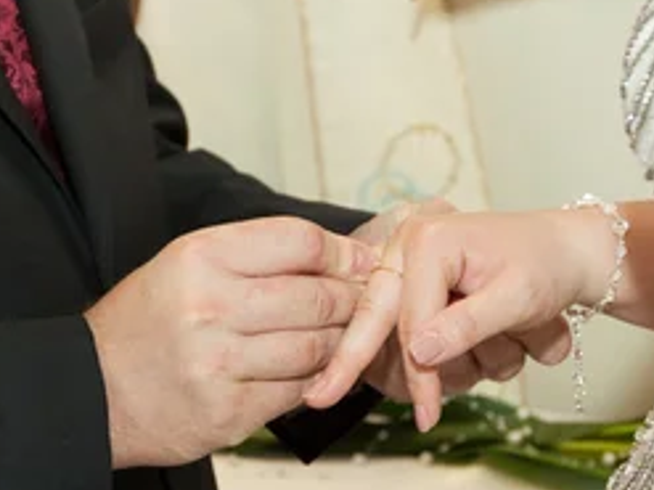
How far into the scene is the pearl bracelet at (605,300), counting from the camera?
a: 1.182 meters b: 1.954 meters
a: 1.182 meters
